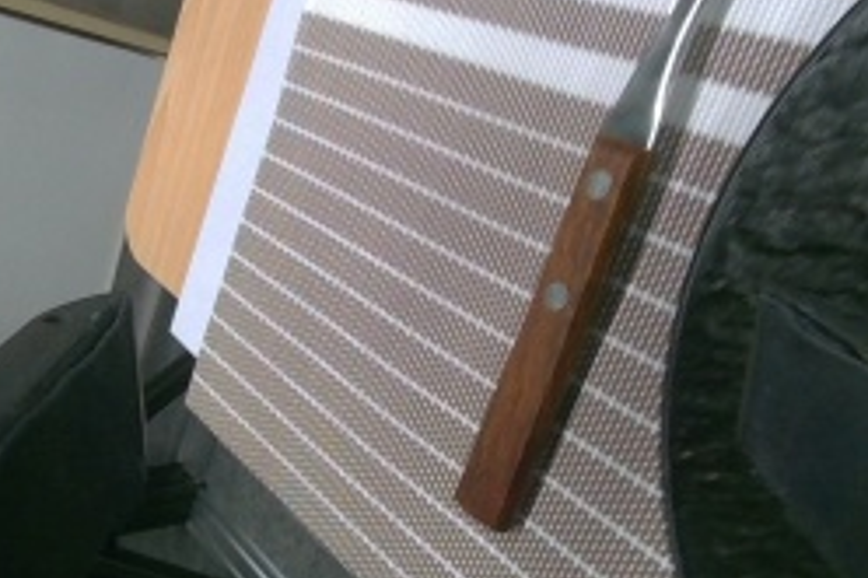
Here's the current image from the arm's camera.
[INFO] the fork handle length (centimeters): 9.8
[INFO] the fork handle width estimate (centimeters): 1.4
